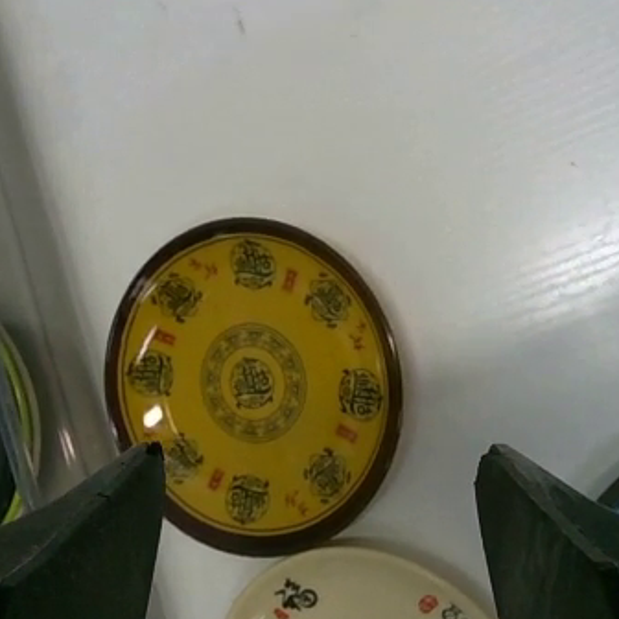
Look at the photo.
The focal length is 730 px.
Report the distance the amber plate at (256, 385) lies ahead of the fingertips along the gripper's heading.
Around 12.6 centimetres to go.
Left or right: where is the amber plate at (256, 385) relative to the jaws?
For the amber plate at (256, 385), it's left.
